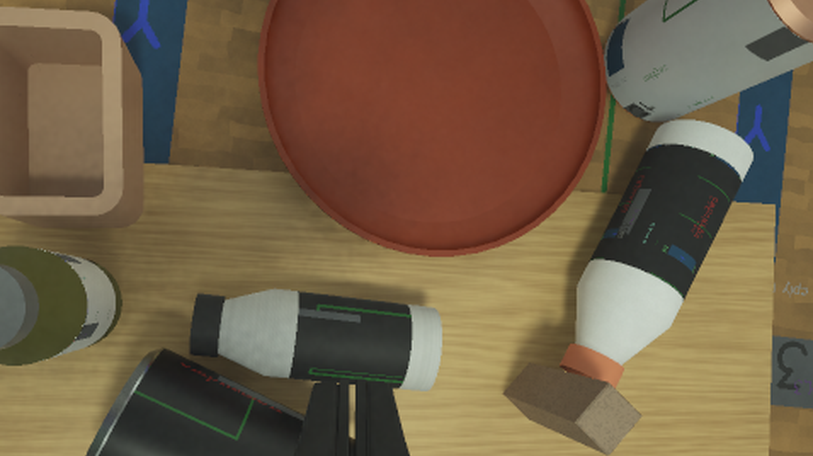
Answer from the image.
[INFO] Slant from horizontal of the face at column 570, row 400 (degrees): 90
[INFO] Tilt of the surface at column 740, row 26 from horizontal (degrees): 90
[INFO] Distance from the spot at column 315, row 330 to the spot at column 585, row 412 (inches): 4.9
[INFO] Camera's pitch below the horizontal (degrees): 75
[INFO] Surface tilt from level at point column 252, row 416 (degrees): 56
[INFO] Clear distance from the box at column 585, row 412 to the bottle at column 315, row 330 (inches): 2.0
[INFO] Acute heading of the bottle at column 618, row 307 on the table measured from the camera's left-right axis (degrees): 61
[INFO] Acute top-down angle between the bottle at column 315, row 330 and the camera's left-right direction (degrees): 7
